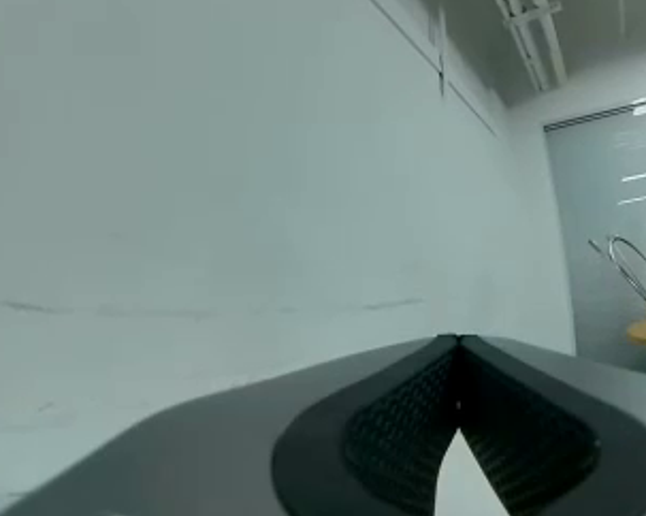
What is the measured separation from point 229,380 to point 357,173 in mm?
584

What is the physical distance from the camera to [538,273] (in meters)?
1.998

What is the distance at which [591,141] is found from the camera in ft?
5.470

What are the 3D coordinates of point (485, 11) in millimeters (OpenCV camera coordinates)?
(1162, -1989, 1883)

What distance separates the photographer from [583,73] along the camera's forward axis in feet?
5.361

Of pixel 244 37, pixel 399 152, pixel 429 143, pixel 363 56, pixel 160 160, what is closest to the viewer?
pixel 160 160

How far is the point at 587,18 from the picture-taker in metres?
1.518

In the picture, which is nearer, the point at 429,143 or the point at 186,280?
the point at 186,280

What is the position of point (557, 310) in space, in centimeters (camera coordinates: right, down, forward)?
(159.8, 45.2, 190.0)

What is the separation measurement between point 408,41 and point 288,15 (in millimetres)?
639

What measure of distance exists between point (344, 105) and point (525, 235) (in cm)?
183.8

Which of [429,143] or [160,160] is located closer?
[160,160]

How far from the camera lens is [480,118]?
1.625 meters

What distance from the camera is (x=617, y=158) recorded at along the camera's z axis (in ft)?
5.068

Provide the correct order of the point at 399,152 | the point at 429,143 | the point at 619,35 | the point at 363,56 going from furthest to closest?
the point at 619,35 > the point at 429,143 > the point at 399,152 > the point at 363,56

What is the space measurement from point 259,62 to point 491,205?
4.726 feet

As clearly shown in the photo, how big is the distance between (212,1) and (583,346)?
2.668 m

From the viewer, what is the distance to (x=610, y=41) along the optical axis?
142.4 cm

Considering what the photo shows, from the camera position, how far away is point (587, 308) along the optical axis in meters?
1.774

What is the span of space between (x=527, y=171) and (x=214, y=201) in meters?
2.265

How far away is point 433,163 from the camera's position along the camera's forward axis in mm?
1181

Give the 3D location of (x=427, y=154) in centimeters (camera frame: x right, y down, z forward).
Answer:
(38.6, -39.7, 115.7)
